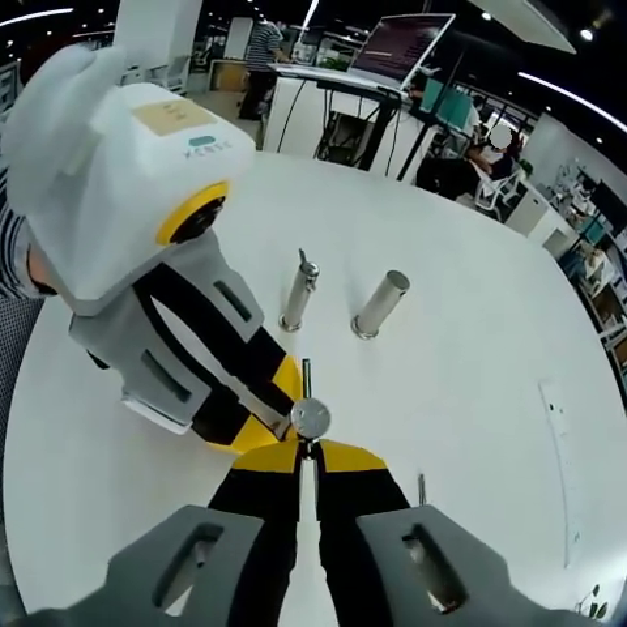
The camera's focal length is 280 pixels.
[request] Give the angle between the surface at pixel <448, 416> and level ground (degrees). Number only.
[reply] 0
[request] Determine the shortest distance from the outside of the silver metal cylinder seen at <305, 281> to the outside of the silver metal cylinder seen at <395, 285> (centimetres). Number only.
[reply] 5
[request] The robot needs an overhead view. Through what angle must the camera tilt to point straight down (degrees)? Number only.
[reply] 40
